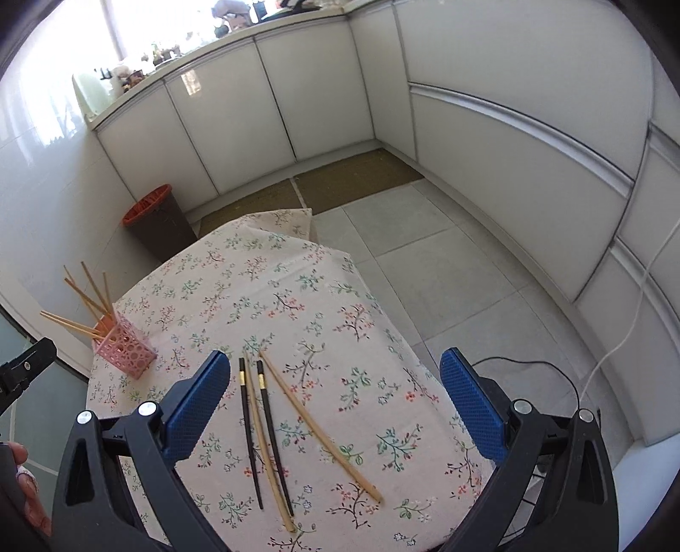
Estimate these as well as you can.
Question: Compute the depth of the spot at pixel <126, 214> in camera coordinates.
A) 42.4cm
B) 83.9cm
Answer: B

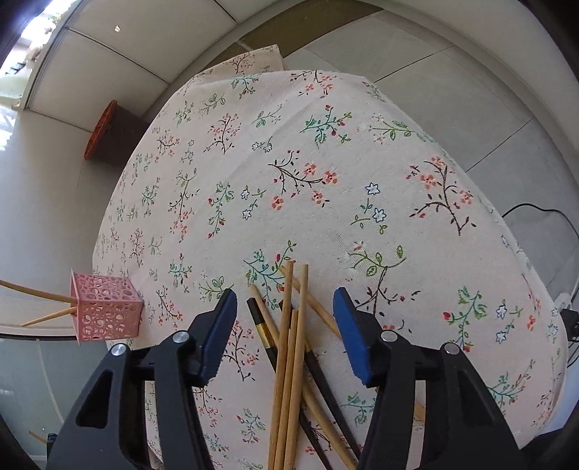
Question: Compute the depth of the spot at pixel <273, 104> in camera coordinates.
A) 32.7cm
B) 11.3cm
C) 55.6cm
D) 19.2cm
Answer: D

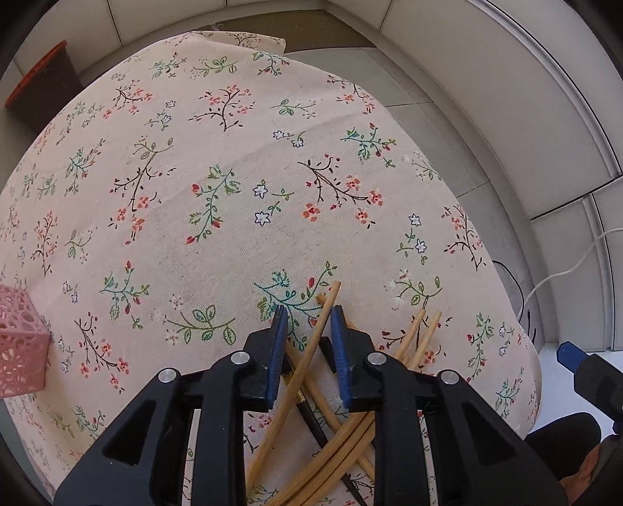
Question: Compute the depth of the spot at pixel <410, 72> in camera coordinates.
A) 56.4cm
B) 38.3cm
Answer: A

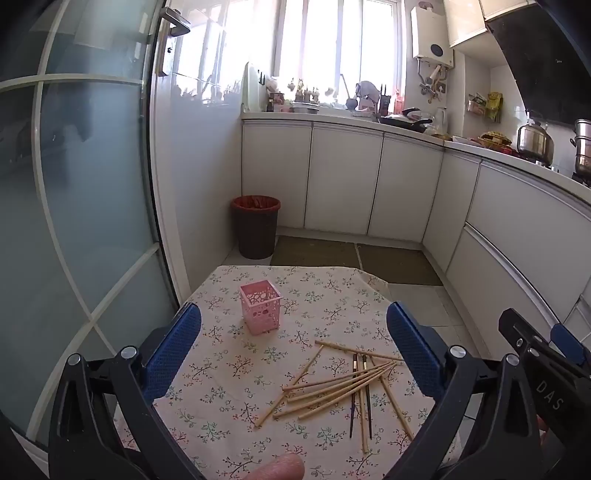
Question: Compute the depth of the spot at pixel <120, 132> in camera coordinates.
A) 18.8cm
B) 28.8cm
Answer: B

